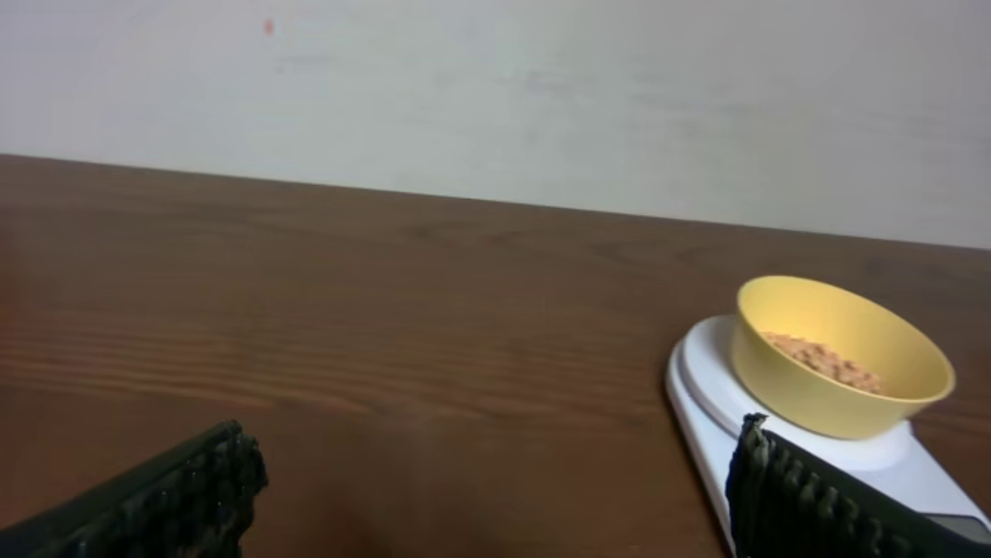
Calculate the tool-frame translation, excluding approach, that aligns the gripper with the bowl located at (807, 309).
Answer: To center the bowl located at (807, 309) on the tool axis, the gripper moves 21.6 centimetres to the right and 10.0 centimetres down.
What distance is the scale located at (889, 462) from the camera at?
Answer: Looks like 29.0 centimetres.
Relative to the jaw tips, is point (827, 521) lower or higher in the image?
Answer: In the image, point (827, 521) appears lower than the jaw tips.
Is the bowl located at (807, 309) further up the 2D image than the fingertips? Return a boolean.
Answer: True.
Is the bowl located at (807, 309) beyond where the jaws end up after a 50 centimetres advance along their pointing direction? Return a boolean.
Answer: false
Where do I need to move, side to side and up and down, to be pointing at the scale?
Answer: 22.8 centimetres to the right and 15.1 centimetres down in the tool frame.
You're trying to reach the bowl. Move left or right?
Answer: Confirmed: right.
